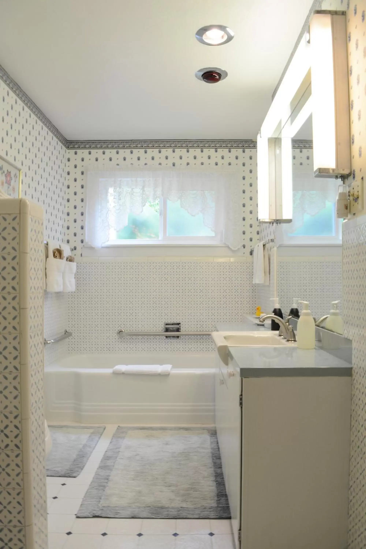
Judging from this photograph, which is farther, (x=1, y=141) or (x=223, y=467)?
(x=1, y=141)

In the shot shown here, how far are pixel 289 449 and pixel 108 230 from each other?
115 inches

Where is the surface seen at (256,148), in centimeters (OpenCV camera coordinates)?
(71, -122, 402)

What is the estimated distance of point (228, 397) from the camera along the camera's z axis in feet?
6.24

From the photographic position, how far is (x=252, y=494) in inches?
58.7

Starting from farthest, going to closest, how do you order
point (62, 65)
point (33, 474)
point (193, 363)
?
point (193, 363)
point (62, 65)
point (33, 474)

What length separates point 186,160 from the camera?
4012 millimetres

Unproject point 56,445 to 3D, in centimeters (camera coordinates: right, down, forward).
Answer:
(-86, 116, 281)

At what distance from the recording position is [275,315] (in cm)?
216

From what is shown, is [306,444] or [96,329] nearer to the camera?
[306,444]

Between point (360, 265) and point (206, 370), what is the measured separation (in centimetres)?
201

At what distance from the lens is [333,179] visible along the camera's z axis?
74.0 inches

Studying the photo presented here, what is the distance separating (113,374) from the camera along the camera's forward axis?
325 cm

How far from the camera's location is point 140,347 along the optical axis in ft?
13.2

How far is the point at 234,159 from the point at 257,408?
2.99 metres

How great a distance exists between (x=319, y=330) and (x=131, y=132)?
8.63ft

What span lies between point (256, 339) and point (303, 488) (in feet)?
3.37

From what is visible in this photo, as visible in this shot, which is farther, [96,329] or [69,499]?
[96,329]

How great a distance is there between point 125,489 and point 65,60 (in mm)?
2529

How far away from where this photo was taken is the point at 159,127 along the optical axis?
3.66 meters

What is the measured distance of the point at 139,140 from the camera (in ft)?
13.1

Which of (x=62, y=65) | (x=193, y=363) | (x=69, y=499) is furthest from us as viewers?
(x=193, y=363)

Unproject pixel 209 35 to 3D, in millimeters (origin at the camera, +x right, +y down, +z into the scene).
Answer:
(149, -1329, 2295)
